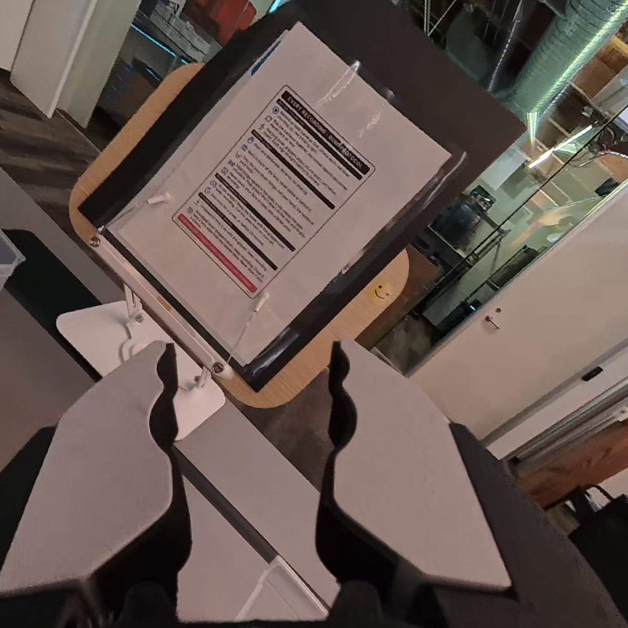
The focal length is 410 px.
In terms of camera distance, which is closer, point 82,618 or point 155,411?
point 82,618

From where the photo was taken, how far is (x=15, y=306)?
462mm

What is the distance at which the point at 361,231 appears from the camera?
1.441 feet

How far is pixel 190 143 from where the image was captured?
17.88 inches

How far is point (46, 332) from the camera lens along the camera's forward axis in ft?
1.526

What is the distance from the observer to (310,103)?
44.9 cm

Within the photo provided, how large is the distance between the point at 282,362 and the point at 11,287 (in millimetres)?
360

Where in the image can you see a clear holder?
[266, 200]

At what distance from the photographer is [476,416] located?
13.342ft

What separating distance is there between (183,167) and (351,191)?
0.180 metres

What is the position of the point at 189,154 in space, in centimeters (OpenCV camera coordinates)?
(-13.6, -16.9, 45.2)

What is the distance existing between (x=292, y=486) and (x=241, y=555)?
0.160 meters

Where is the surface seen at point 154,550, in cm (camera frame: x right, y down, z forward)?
(-2.7, 3.9, 6.2)

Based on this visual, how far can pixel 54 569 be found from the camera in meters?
0.054

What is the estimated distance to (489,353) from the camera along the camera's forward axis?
394.6cm

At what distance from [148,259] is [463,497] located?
42.9 cm

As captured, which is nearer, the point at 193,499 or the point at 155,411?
the point at 155,411
